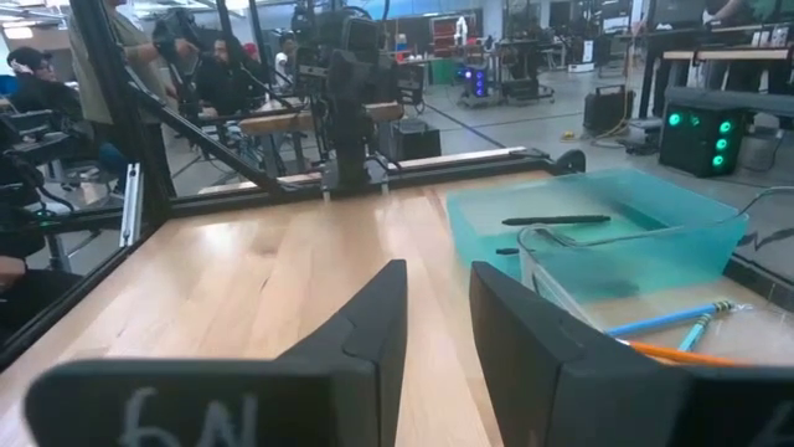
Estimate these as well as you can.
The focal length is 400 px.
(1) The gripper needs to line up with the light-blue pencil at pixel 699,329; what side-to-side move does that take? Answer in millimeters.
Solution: right: 239
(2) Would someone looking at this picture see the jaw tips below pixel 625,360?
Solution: no
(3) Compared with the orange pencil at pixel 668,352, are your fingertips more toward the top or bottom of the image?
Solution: top
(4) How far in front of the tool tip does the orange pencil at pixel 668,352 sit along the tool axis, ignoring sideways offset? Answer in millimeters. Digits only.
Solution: 144
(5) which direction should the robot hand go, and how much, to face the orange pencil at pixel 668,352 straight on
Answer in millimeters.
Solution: right: 189 and down: 134
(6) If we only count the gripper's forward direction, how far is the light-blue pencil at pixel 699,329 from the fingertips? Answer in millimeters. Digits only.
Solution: 181
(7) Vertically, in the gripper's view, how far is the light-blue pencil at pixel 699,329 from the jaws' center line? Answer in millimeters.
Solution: down: 141
